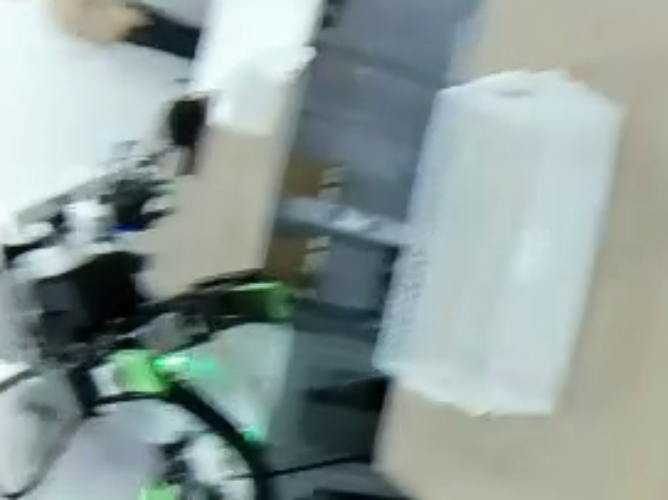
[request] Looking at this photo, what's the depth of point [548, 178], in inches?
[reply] Approx. 27 in.
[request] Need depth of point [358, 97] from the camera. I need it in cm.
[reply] Approx. 388 cm.
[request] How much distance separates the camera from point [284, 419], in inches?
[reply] Approx. 72 in.
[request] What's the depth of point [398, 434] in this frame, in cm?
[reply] Approx. 96 cm.
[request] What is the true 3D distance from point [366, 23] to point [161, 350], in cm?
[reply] Approx. 360 cm.
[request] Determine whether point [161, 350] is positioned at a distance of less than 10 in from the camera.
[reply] Nope.
